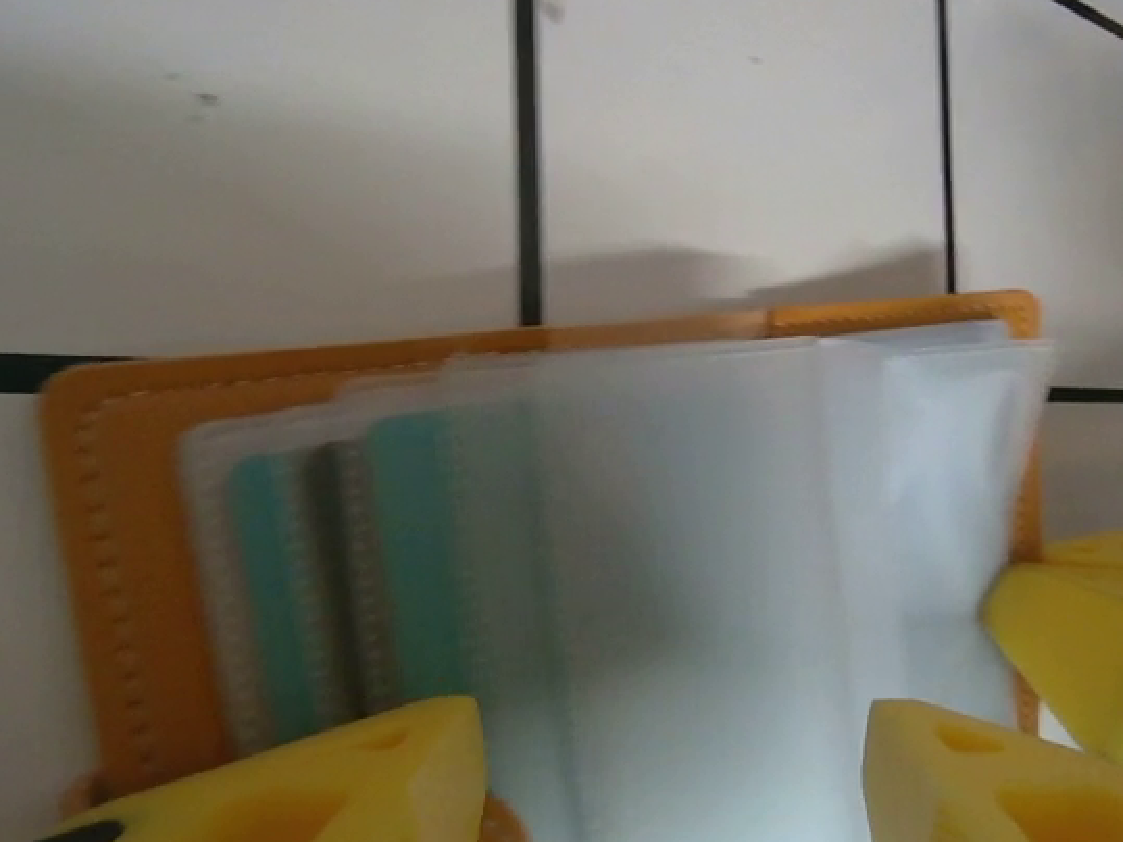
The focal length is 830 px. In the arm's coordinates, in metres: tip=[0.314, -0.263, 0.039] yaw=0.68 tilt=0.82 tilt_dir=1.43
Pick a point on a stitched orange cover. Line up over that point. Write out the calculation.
Stitched orange cover: pixel (113, 419)
Where the gripper would land: (562, 692)
Error right in the image ≈ -0.053 m
Error up in the image ≈ 0.035 m
Image right, in the arm's axes = (cos(yaw), sin(yaw)) = (cos(0.68), sin(0.68)) = (0.778, 0.629)
Image up, in the arm's axes = (-sin(yaw), cos(yaw)) = (-0.629, 0.778)
Move = error right · image right + error up · image up = -0.053 · (0.778, 0.629) + 0.035 · (-0.629, 0.778) = (-0.063, -0.006) m
New position = tip + move = (0.314, -0.263) + (-0.063, -0.006) = (0.251, -0.269) m
Distance to move = √((-0.063)² + (-0.006)²) = 0.063 m
Lined up before moving (within 0.02 m)? 0.063 ≥ 0.02, so no
